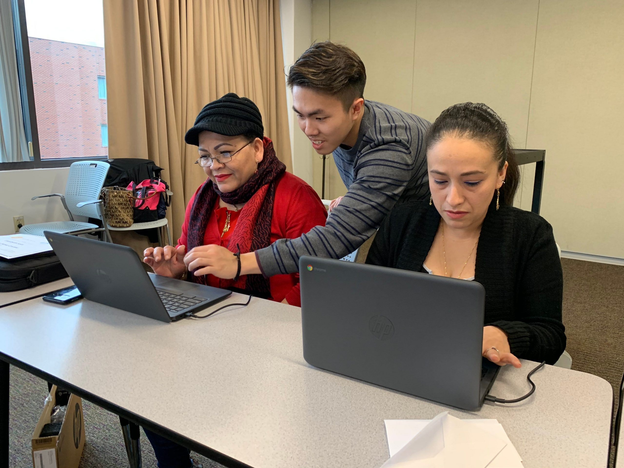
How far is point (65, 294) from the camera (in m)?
1.325
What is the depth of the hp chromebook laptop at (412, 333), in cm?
79.6
